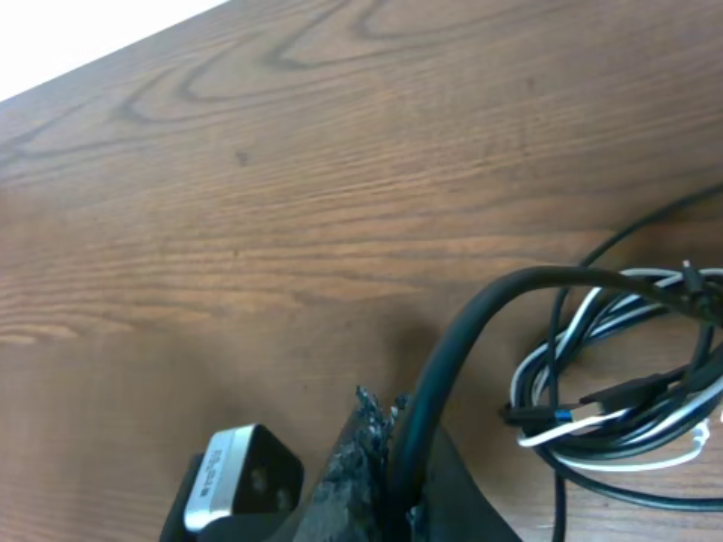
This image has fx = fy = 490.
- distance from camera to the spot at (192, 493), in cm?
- 19.3 centimetres.
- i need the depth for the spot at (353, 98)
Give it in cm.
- 40.0 centimetres.
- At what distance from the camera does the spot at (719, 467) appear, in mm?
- 228 millimetres.
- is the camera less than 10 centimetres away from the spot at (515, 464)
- No.
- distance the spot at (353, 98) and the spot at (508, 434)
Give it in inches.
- 11.1 inches.
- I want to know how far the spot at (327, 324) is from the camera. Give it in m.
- 0.350 metres.
